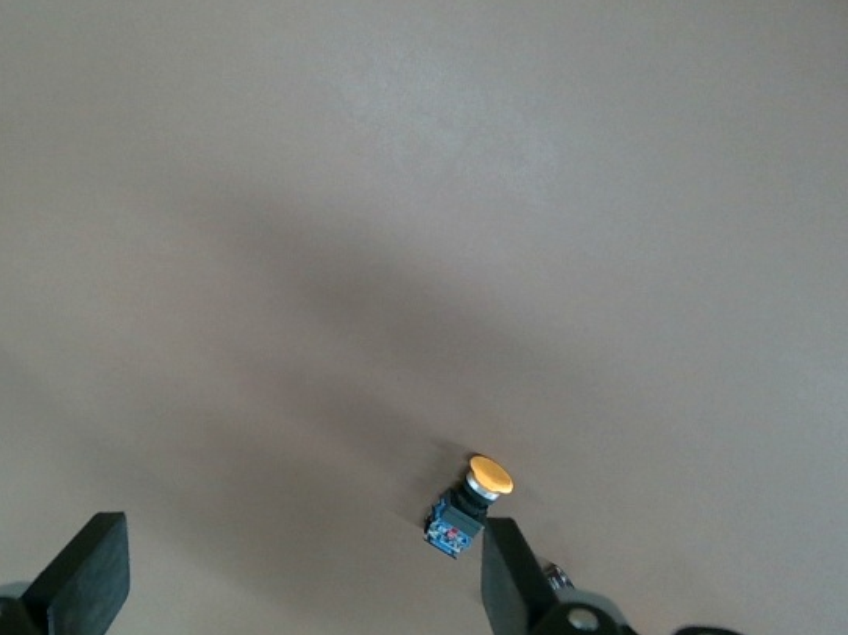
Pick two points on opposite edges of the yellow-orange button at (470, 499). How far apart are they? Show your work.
Real size ≈ 8.6 cm
Opposite edges: (435, 547), (498, 463)
Size in the image = √((498 − 435)² + (547 − 463)²) = 105 px
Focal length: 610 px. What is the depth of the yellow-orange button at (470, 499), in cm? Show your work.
Depth = focal length × real size / size in the image = 610 × 8.6 / 105 = 50.0 cm
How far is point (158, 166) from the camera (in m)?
0.482
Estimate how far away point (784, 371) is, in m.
0.461
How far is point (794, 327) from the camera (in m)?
0.453
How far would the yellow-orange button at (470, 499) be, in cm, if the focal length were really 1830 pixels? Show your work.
Depth = focal length × real size / size in the image = 1830 × 8.6 / 105 = 149.9 cm
